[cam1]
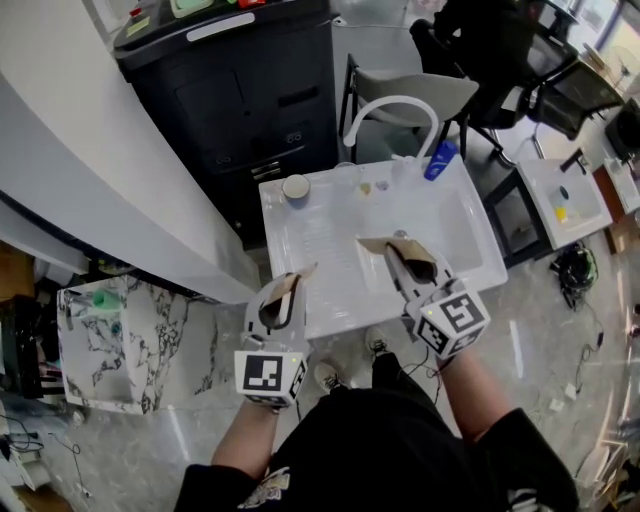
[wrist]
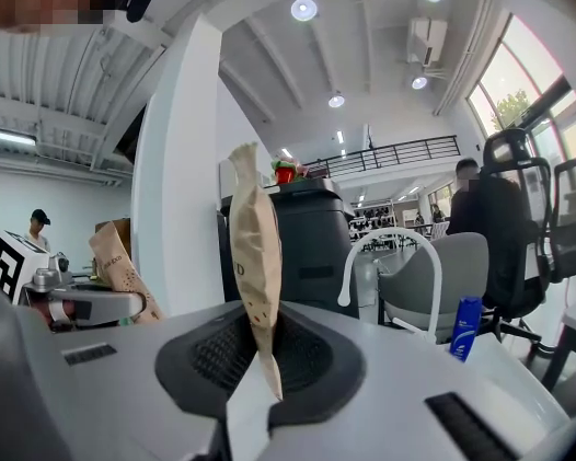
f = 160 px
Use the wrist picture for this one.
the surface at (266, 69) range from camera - 3.58 metres
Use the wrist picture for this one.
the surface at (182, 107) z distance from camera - 0.47 metres
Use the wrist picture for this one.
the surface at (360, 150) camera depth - 5.79 metres
